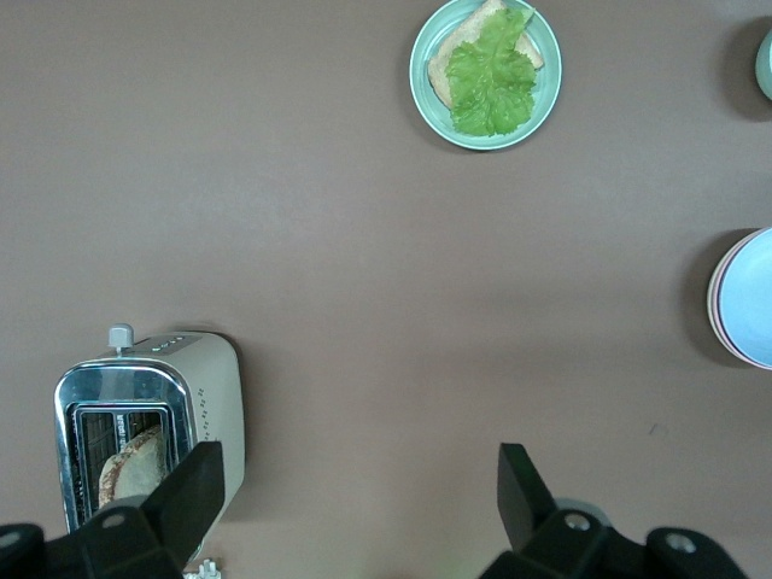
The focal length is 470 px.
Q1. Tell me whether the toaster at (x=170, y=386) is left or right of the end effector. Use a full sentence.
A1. With the gripper as reference, the toaster sits to the left.

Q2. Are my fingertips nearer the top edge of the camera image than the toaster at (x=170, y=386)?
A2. No.

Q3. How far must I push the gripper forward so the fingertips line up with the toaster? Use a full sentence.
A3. Looking down the gripper's axis, the fingertips are behind the toaster by 33.7 cm.

